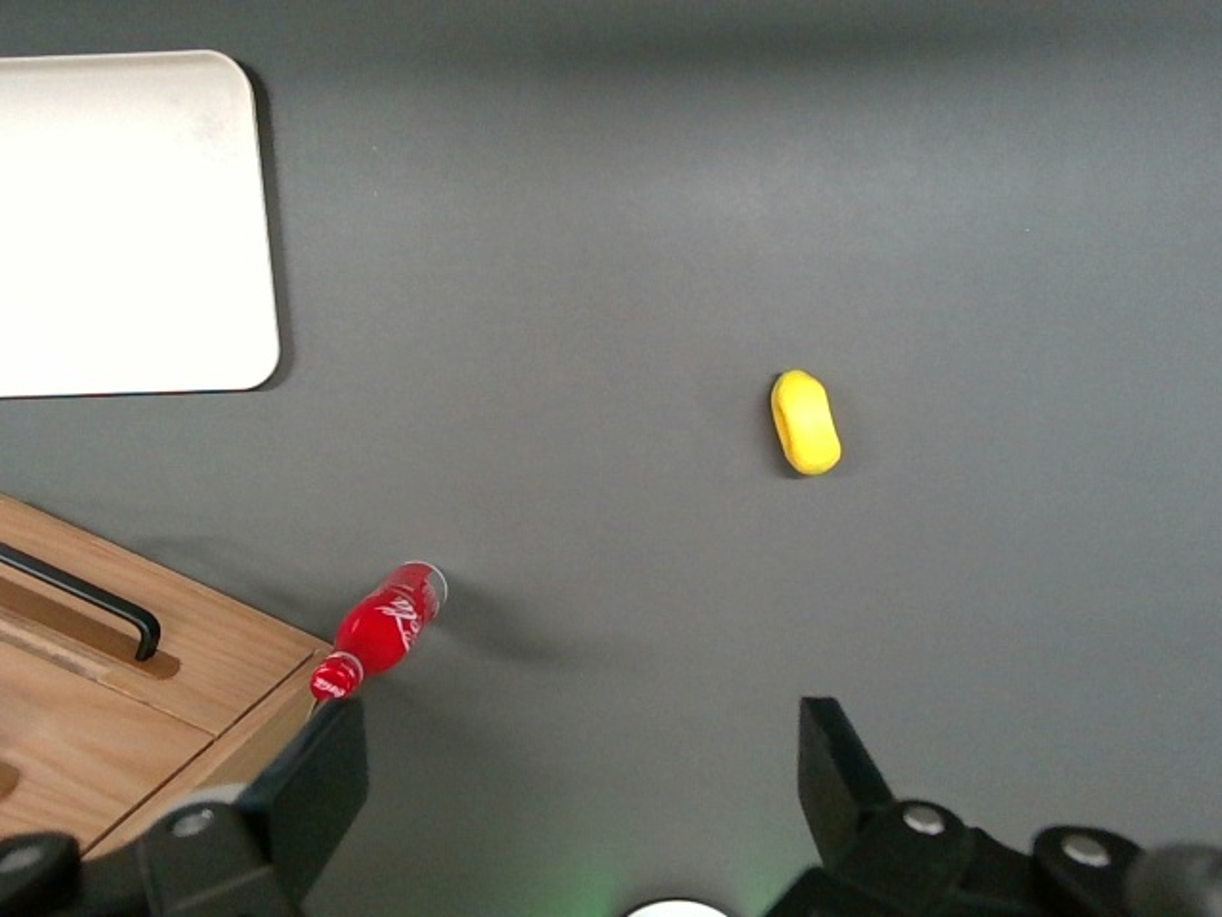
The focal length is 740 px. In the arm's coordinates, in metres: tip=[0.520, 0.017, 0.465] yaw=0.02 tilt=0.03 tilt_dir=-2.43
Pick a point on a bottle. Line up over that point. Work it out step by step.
Bottle: at (388, 619)
Going straight down, the gripper lands at: (622, 441)
Error right in the image ~ -0.171 m
Error up in the image ~ -0.115 m
Image right, in the arm's axes = (cos(yaw), sin(yaw)) = (cos(0.02), sin(0.02)) = (1.000, 0.020)
Image up, in the arm's axes = (-sin(yaw), cos(yaw)) = (-0.020, 1.000)
Move = error right * image right + error up * image up = -0.171 * (1.000, 0.020) + (-0.115) * (-0.020, 1.000) = (-0.169, -0.118) m
Target = tip + move = (0.520, 0.017) + (-0.169, -0.118) = (0.351, -0.101) m
Distance to move = sqrt((-0.169)**2 + (-0.118)**2) = 0.206 m
Lined up already (within 0.02 m)? 0.206 >= 0.02, so no
